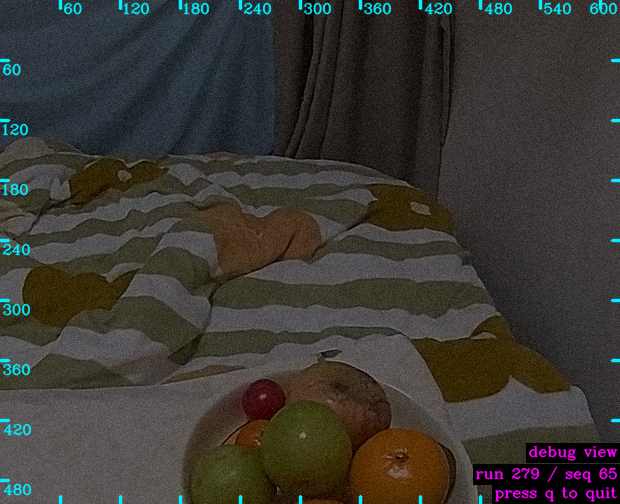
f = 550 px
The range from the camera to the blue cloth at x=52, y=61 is 1.4 m.
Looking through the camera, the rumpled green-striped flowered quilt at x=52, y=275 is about 0.8 m away.
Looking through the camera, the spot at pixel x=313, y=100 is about 1.4 m away.
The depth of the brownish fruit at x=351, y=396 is 0.3 m.
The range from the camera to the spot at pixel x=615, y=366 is 0.8 m.
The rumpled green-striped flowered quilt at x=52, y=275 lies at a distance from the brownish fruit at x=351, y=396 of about 0.6 m.
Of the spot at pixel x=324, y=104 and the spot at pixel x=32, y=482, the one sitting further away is the spot at pixel x=324, y=104.
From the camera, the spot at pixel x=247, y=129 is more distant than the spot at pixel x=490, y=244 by 0.4 m.
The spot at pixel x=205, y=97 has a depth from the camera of 1.5 m.
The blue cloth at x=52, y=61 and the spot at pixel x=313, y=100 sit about 0.7 m from each other.
